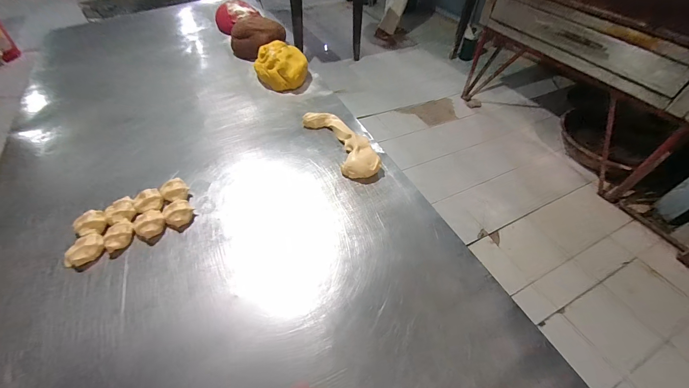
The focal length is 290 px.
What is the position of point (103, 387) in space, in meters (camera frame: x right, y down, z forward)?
(-0.378, 0.303, 0.461)

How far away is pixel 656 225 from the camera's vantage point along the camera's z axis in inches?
68.59

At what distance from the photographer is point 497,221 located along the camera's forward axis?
1.644 meters

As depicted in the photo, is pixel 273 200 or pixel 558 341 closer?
pixel 273 200

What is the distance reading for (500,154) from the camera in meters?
1.996

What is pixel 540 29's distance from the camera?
1881 mm

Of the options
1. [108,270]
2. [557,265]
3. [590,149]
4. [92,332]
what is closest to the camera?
[92,332]

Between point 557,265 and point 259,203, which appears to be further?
point 557,265

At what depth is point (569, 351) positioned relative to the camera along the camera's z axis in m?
1.287

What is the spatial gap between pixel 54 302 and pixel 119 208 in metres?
0.207

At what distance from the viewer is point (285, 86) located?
0.998m

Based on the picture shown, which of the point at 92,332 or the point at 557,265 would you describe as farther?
the point at 557,265

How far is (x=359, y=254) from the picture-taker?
0.623 meters

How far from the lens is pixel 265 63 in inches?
39.27

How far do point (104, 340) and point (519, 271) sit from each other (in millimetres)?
1715

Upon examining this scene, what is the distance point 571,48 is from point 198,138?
6.888 ft

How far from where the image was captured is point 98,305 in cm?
55.1

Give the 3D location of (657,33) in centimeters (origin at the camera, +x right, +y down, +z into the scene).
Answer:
(149.2, -76.4, 140.5)

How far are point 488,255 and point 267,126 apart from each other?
4.368ft

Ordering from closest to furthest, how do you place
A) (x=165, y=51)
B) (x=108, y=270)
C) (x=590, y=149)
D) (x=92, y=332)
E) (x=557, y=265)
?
(x=92, y=332) < (x=108, y=270) < (x=165, y=51) < (x=557, y=265) < (x=590, y=149)

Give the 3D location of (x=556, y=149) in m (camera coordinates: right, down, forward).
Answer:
(1.537, -0.325, 2.133)

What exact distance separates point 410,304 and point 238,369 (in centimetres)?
32.0

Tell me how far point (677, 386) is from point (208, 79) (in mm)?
2081
